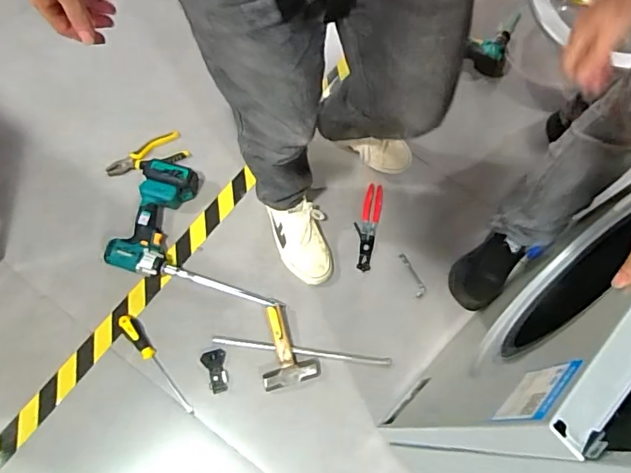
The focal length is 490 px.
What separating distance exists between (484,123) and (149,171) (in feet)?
2.81

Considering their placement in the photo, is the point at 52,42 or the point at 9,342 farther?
the point at 52,42

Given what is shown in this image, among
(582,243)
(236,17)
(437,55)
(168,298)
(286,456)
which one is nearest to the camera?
(236,17)

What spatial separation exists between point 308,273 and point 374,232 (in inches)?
7.91

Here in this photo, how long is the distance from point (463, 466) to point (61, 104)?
1.29 meters

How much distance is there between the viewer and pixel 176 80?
4.476 feet

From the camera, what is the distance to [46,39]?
1.35m

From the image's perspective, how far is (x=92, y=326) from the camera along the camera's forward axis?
1.04m

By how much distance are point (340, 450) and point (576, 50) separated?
2.563ft

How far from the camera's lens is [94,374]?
1.00 metres

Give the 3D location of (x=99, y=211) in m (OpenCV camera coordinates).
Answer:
(-0.511, -0.058, 1.169)

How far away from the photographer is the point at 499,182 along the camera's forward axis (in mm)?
1271

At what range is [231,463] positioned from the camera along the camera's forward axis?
1.01 meters

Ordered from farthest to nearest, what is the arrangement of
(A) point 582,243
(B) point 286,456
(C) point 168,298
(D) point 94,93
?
(D) point 94,93 > (C) point 168,298 > (B) point 286,456 > (A) point 582,243

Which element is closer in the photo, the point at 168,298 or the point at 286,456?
the point at 286,456

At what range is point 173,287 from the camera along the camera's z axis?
1074mm

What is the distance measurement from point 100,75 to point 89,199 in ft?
1.21

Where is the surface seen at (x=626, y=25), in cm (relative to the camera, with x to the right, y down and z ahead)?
(35.3, -23.9, 56.1)

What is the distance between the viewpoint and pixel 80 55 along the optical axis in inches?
52.25

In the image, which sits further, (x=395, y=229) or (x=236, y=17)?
(x=395, y=229)

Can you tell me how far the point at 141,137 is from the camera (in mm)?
1299

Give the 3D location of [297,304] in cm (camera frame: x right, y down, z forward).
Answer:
(-3.9, 14.8, 107.6)

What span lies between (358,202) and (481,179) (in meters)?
0.35
